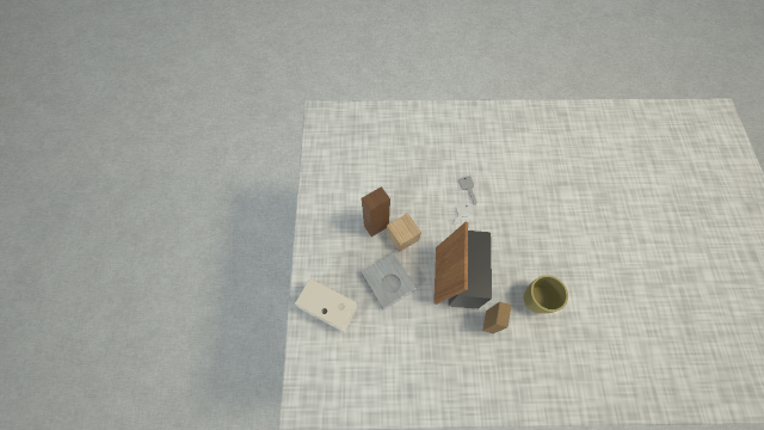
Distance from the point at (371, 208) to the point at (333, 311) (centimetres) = 14.9
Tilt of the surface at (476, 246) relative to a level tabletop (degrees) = 0
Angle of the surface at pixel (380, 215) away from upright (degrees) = 0
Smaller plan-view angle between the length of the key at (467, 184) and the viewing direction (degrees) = 17
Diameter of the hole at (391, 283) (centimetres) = 2.9
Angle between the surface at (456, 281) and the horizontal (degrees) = 78
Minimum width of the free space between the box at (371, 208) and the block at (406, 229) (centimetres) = 0.7
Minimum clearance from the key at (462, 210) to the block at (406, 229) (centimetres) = 6.2
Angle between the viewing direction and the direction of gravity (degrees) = 23
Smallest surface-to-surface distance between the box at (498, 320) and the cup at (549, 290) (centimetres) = 4.1
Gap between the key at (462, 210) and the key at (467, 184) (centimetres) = 0.7
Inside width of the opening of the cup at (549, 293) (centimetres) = 4.5
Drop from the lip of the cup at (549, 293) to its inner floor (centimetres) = 4.5
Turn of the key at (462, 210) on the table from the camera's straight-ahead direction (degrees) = 35
